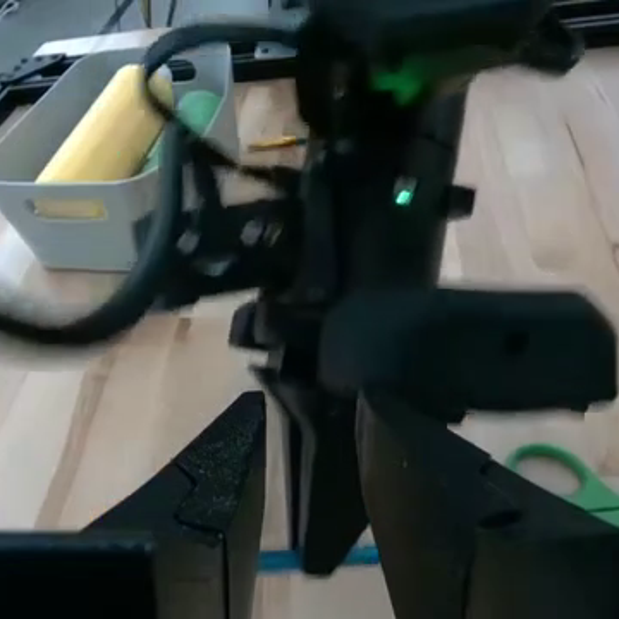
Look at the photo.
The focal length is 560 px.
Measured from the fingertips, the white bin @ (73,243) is 12.3 inches away.
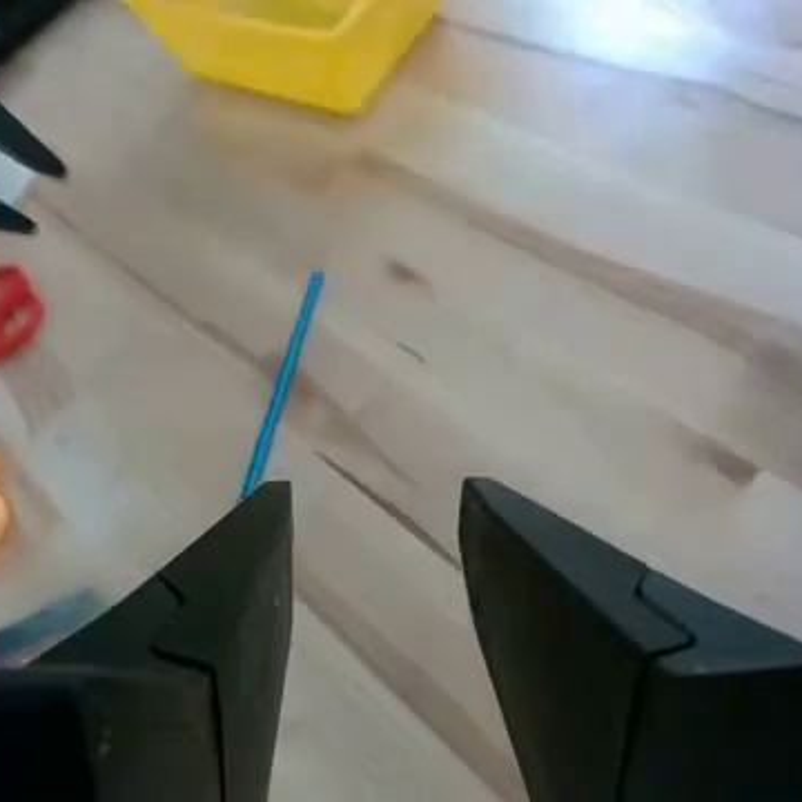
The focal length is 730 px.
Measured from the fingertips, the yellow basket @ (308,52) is 11.4 inches away.
